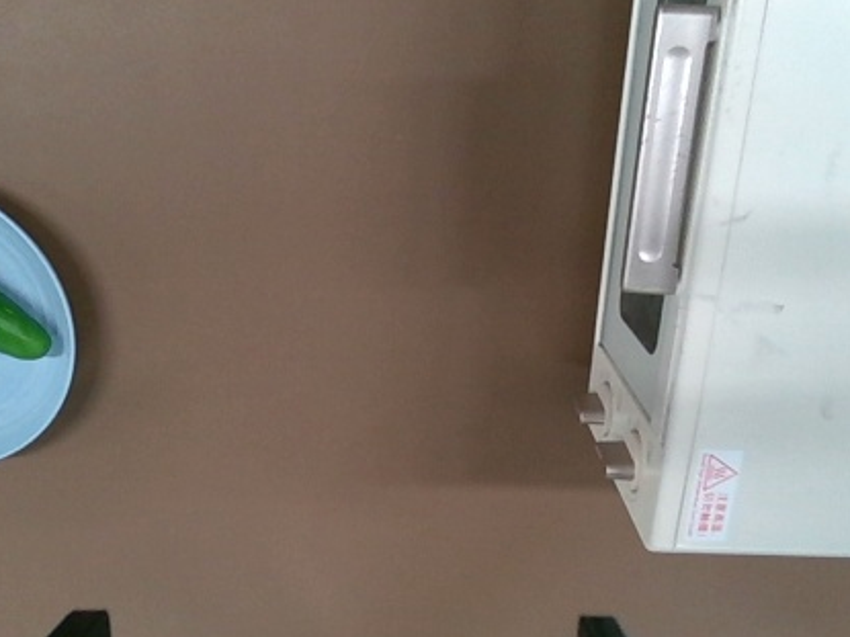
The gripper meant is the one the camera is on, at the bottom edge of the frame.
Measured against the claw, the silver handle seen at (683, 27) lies right.
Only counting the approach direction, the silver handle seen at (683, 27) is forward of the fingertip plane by 221 millimeters.
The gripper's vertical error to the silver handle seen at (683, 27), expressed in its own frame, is 169 millimeters up.
